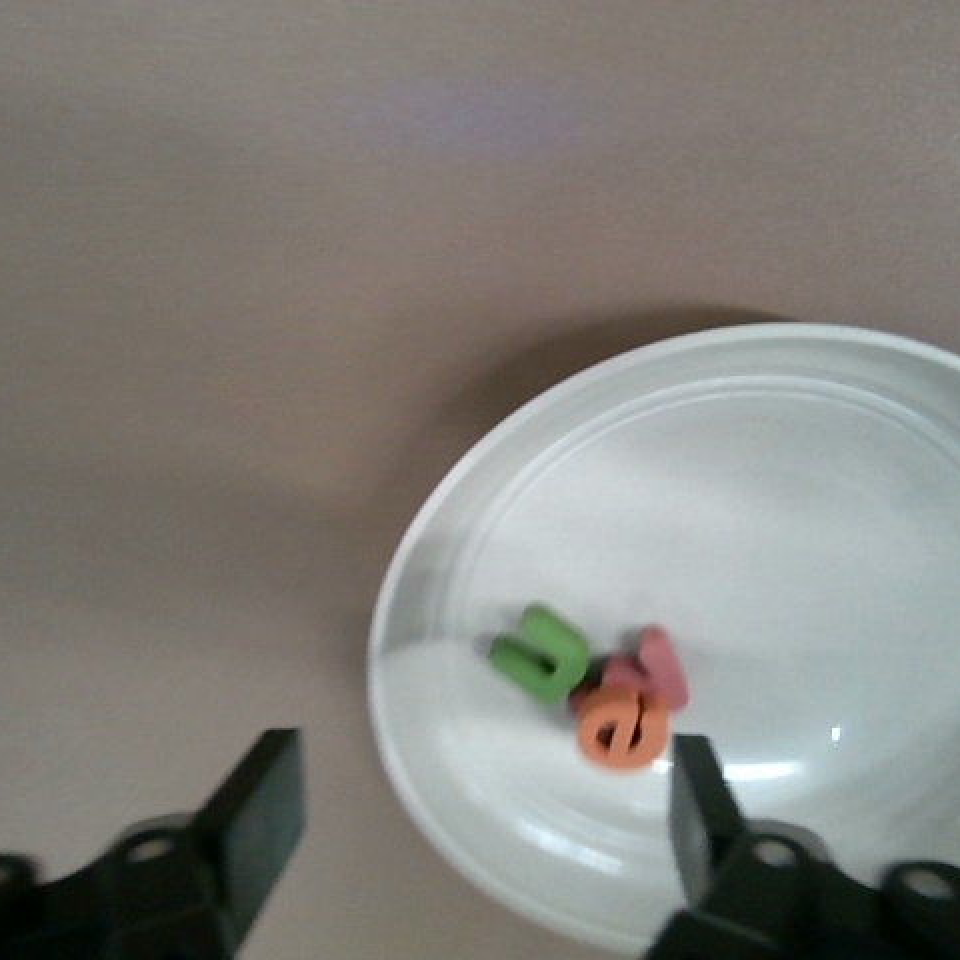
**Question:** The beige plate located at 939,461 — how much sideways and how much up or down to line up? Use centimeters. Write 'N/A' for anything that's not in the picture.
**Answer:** Jog 11.0 centimeters to the right and 6.1 centimeters up.

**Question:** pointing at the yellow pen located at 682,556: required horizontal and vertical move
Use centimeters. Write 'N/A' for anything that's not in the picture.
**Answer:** N/A

